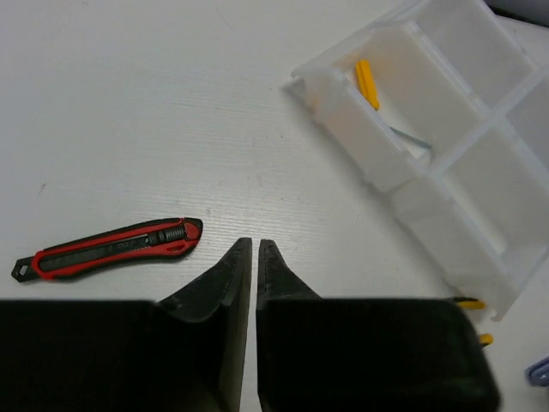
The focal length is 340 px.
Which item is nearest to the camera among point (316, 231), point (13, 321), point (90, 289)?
point (13, 321)

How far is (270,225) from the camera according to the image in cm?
35.3

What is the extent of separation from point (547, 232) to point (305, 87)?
31.6 centimetres

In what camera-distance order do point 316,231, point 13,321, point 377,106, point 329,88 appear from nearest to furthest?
point 13,321 < point 329,88 < point 316,231 < point 377,106

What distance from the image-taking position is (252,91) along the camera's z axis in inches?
15.25

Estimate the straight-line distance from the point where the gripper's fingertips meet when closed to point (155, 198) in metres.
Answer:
0.212

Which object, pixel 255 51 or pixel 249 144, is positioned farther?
pixel 255 51

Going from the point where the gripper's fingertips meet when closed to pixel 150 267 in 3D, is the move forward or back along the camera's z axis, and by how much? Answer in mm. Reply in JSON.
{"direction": "forward", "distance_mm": 166}

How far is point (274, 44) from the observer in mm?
411

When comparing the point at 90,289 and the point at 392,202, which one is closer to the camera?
the point at 90,289

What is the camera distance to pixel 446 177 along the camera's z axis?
16.53 inches

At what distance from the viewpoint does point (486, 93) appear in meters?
0.437

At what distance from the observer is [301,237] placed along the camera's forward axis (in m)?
0.357

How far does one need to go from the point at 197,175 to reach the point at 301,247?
13.1 centimetres

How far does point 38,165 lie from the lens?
0.314 meters

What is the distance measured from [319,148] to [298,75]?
95 millimetres

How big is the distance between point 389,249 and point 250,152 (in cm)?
18.9

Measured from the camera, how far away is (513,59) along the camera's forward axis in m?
0.403

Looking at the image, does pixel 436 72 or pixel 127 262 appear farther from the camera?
pixel 436 72

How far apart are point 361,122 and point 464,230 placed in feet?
0.469

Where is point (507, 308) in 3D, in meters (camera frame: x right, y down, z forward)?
(0.243, 0.101, 0.338)

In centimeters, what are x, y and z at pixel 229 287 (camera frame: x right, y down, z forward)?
(-1.0, 2.1, 9.1)

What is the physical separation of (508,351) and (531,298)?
0.251 feet

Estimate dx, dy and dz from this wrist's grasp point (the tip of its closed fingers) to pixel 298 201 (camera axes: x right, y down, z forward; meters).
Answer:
(0.038, -0.025, 0.217)

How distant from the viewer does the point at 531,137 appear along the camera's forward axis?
17.38 inches

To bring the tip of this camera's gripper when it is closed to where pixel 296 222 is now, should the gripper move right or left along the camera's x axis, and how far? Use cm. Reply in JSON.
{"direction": "right", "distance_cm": 3.5}

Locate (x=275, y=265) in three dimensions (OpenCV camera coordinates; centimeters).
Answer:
(0.3, 1.9, 11.1)
